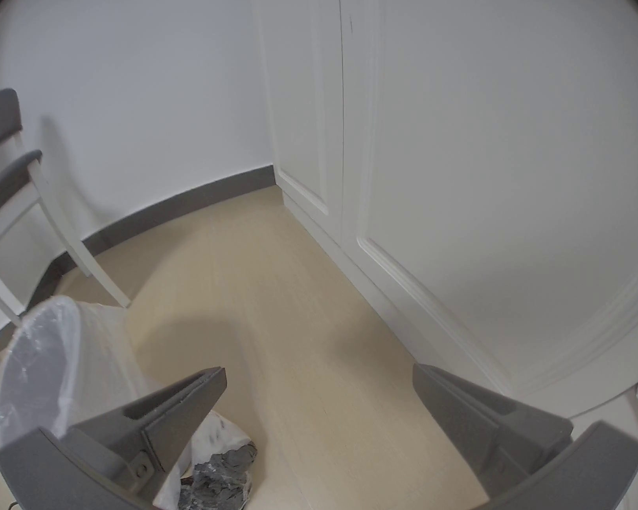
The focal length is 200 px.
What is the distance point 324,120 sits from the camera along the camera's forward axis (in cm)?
28.7

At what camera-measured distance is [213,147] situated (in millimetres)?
662

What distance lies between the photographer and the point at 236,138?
68.3 centimetres

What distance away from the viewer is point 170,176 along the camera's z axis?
24.93 inches

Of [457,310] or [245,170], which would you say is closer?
[457,310]

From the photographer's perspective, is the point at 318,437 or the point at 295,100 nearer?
the point at 318,437

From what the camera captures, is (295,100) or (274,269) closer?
(295,100)

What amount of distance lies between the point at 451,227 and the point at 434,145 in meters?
0.074

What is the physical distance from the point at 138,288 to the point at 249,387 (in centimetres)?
45.3

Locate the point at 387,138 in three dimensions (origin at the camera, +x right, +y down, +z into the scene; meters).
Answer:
(0.074, -0.126, 0.199)

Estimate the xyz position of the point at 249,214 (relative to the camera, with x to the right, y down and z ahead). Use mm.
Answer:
(-246, -144, 698)

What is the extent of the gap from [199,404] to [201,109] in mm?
838

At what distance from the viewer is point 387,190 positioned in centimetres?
23.2

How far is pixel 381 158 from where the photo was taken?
21.9cm

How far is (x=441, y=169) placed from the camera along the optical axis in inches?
6.19

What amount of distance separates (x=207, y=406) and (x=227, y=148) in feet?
2.741

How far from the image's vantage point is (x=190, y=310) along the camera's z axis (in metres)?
0.402

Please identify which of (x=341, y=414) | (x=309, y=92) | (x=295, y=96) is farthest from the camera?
(x=295, y=96)

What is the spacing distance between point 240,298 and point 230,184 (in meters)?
0.555

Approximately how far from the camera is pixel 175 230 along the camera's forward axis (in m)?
0.664

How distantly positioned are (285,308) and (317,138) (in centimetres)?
32.7

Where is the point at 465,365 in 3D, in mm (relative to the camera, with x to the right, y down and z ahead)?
(172, 125, 186)

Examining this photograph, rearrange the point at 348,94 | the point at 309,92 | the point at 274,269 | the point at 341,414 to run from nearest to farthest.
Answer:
the point at 348,94, the point at 341,414, the point at 309,92, the point at 274,269
